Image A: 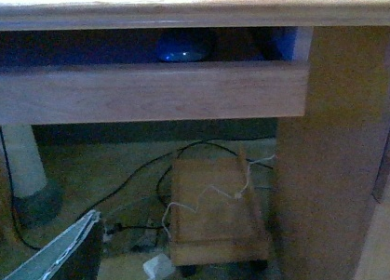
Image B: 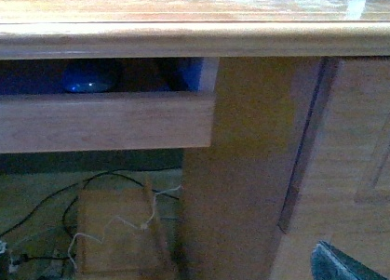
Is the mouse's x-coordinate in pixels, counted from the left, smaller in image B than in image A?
Yes.
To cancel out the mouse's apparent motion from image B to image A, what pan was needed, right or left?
Right.
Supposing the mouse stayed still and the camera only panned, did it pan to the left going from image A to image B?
No.
